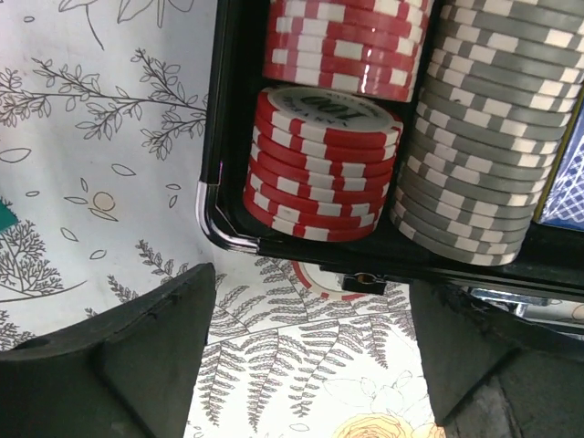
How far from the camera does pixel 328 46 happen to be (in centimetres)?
8.4

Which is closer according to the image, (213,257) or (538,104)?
(538,104)

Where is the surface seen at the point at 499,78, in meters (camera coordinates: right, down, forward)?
(0.048, -0.032, 0.088)

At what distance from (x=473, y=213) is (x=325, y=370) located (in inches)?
4.09

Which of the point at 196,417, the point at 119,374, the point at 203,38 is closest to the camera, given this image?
the point at 119,374

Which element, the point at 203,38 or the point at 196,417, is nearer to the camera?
the point at 203,38

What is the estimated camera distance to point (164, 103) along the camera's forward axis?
0.134 meters

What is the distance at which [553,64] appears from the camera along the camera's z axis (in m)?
0.086

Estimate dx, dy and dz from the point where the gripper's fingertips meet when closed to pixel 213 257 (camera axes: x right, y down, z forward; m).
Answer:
(-0.037, -0.005, 0.003)

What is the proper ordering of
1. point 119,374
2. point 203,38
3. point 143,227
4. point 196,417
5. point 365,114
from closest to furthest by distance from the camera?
point 119,374 < point 365,114 < point 203,38 < point 143,227 < point 196,417

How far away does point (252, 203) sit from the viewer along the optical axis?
0.344 ft

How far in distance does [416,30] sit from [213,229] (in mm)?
72

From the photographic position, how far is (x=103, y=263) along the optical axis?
0.501ft

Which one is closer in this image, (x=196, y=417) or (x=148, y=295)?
(x=148, y=295)

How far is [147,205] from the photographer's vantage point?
0.145 meters

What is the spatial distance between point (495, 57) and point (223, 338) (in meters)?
0.138

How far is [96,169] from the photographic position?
0.141 metres

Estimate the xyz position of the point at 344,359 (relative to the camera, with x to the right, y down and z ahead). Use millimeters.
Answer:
(23, 61, 168)

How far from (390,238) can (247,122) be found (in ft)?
0.164

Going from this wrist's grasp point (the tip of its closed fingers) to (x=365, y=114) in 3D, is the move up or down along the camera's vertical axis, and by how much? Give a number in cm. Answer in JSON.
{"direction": "up", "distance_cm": 4.8}

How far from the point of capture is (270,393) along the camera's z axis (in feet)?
0.569

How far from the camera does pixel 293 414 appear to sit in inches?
6.98

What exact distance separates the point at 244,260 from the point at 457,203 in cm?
8.4

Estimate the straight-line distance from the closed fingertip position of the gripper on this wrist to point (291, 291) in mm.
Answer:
14

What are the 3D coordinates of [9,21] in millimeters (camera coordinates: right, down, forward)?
(-87, -61, 126)

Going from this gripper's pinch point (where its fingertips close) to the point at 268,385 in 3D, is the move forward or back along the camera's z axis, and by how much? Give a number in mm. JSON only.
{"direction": "forward", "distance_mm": 23}

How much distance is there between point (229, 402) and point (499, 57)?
0.543 ft
